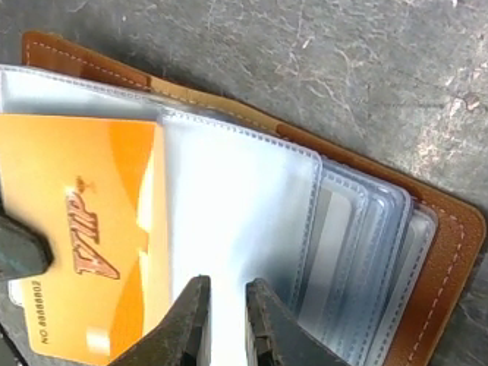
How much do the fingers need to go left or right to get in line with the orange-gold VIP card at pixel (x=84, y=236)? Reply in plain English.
The side-to-side move that centers the gripper on the orange-gold VIP card at pixel (x=84, y=236) is 0.04 m to the left.
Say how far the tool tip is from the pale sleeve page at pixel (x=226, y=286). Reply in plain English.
The separation between the fingertips and the pale sleeve page at pixel (x=226, y=286) measures 0.01 m.
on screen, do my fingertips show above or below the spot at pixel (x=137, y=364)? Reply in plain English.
The fingertips appear above the spot at pixel (x=137, y=364) in the image.
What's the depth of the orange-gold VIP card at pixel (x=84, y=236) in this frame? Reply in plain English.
In this image, the depth of the orange-gold VIP card at pixel (x=84, y=236) is roughly 0.18 m.
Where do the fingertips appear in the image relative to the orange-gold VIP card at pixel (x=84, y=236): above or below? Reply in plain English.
In the image, the fingertips are below the orange-gold VIP card at pixel (x=84, y=236).
